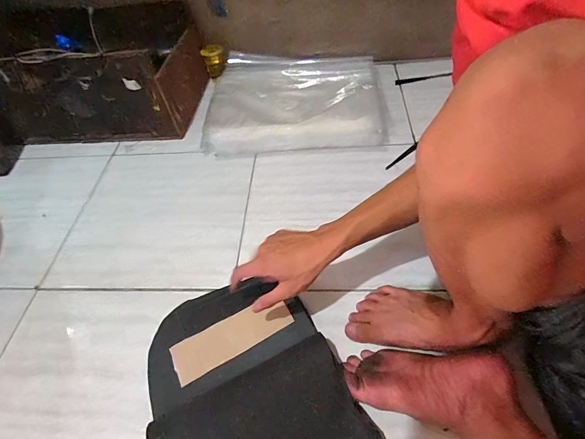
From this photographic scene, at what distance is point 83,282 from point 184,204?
0.259m

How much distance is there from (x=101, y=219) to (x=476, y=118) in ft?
2.583

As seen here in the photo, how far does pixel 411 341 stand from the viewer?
52.3 cm

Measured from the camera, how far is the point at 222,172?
2.775ft

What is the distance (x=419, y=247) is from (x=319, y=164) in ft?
1.010

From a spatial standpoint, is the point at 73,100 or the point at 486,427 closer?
the point at 486,427

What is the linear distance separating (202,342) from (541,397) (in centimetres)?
46.2

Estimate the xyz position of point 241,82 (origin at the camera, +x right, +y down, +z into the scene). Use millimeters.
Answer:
(-149, -396, 999)

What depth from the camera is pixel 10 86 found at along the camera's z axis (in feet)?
2.714

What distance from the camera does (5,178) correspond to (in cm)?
90.0

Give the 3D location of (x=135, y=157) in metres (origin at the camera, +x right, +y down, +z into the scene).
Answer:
(-0.409, -0.162, 0.902)

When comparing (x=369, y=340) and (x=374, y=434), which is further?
(x=369, y=340)

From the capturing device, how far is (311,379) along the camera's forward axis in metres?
0.510

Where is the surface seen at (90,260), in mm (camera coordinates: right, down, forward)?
(-407, 82, 697)

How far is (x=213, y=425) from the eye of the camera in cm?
46.9

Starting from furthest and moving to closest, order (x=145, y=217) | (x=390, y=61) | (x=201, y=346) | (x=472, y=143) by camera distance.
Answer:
(x=390, y=61) > (x=145, y=217) > (x=201, y=346) > (x=472, y=143)

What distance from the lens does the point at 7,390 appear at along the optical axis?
1.826 ft

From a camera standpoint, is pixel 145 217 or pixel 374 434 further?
pixel 145 217

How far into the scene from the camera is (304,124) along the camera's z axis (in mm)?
854

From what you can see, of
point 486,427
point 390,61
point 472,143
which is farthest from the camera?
point 390,61

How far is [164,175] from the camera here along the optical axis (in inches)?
33.99

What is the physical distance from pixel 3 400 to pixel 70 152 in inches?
25.11

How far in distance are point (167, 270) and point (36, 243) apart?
1.092 ft
